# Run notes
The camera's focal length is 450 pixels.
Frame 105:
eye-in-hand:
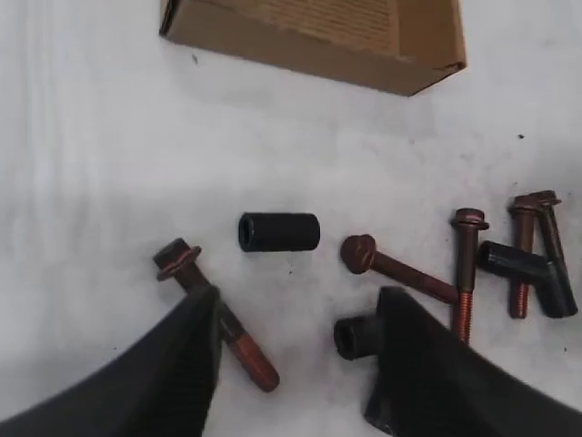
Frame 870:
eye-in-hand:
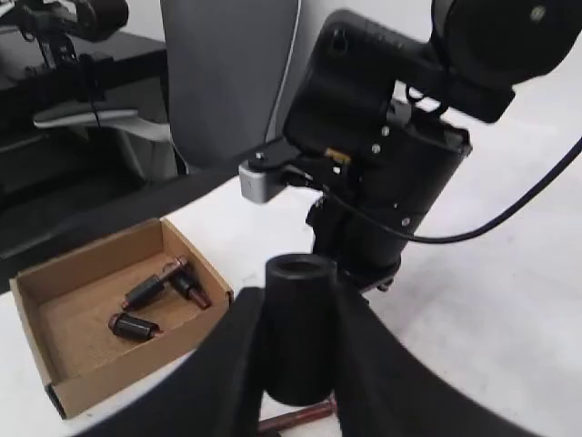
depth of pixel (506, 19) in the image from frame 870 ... 218 millimetres
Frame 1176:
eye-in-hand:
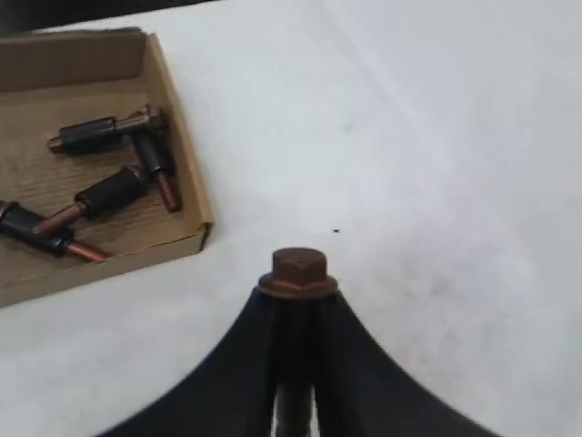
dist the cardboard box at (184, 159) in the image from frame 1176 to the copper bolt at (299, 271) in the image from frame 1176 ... 190 millimetres
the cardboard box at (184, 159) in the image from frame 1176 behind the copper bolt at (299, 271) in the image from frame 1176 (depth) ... 172 millimetres
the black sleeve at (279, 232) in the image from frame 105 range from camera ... 197 millimetres
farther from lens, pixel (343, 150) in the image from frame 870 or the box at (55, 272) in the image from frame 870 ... the box at (55, 272) in the image from frame 870
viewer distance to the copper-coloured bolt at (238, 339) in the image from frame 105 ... 187 millimetres
